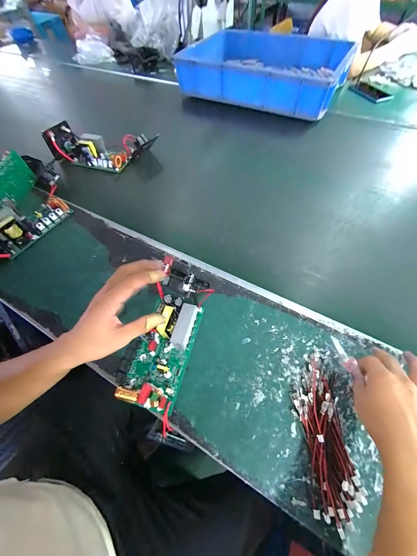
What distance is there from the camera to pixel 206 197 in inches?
47.12

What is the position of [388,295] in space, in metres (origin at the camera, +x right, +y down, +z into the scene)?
(0.722, 0.071, 0.939)

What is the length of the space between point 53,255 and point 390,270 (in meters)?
1.16

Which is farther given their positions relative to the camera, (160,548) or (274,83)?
(274,83)

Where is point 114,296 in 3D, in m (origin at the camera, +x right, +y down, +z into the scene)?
(-0.116, 0.023, 0.288)

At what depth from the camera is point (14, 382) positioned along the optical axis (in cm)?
30.6

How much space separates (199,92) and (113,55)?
2.940 ft

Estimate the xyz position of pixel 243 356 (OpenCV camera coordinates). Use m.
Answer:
(0.061, 0.138, 0.410)

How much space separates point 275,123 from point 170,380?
970 mm

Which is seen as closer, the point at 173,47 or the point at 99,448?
the point at 99,448

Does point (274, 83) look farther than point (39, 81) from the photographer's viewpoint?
No

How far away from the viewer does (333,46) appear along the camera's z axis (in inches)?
35.05

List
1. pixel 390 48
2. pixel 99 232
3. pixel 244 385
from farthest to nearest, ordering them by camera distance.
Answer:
1. pixel 390 48
2. pixel 99 232
3. pixel 244 385

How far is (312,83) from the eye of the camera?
0.72 m

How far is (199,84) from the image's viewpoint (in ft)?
3.20

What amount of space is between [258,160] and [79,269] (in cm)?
85.5

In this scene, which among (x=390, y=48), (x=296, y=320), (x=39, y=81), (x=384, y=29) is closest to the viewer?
(x=296, y=320)

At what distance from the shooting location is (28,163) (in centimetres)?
71.6

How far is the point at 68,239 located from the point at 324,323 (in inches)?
24.41

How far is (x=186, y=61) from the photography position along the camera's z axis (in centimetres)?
93.3

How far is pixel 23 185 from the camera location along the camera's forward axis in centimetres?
67.2

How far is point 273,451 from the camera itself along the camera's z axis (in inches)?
13.18

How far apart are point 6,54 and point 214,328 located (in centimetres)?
279.7
